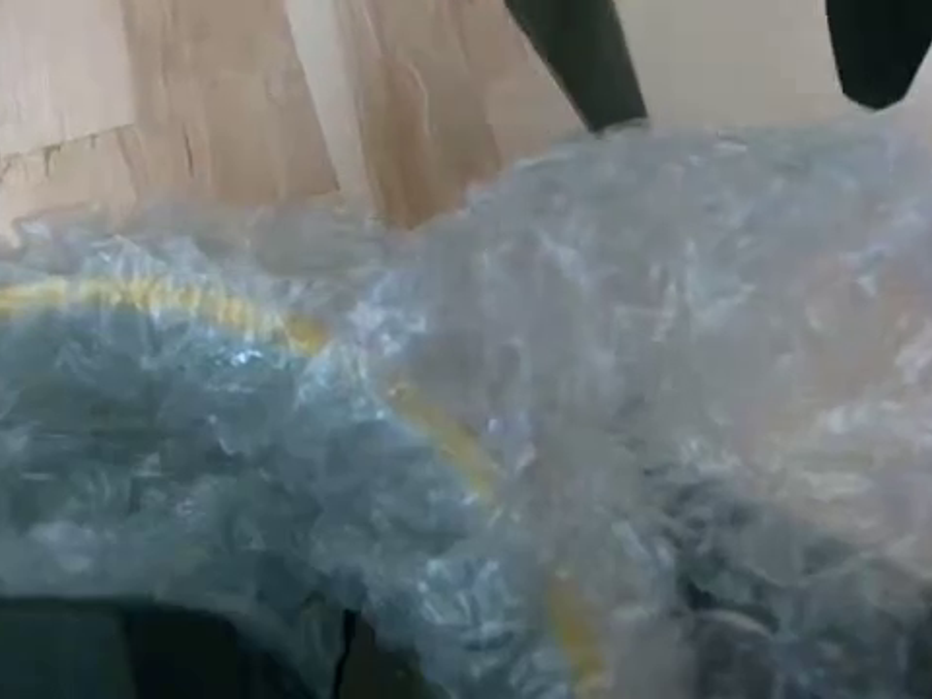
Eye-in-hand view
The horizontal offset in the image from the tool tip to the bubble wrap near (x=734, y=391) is 0.069 m right.
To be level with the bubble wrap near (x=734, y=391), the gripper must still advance 0.051 m.
